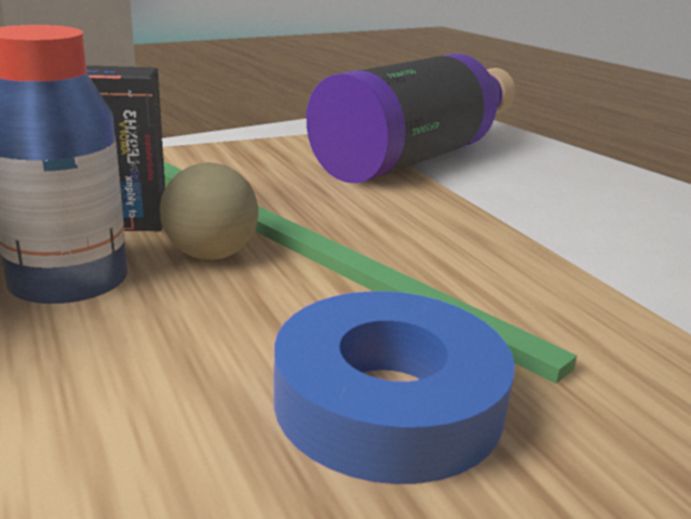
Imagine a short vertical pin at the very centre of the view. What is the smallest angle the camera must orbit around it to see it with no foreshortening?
26°

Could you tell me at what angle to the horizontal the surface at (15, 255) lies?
90°

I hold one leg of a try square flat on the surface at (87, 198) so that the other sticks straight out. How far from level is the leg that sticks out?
0°

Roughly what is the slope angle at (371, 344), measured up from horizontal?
90°

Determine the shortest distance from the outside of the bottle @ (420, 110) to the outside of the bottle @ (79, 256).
14.0 centimeters

